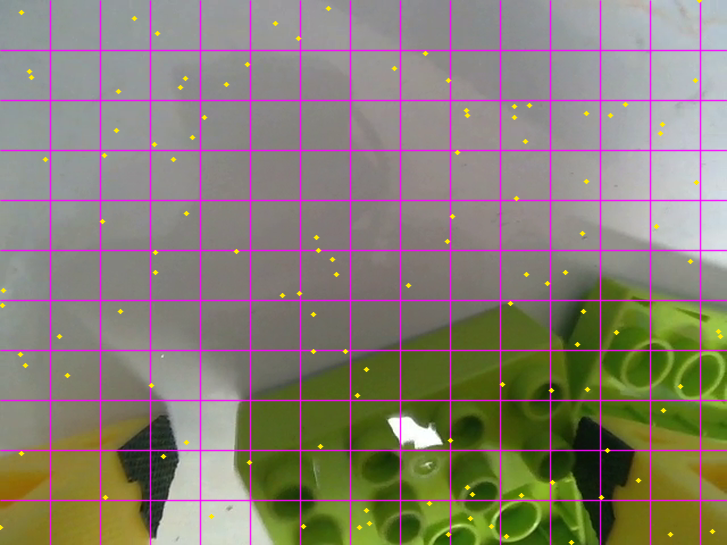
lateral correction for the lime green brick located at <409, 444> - Right by 0.7cm.
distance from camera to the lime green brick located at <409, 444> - 8.3cm.
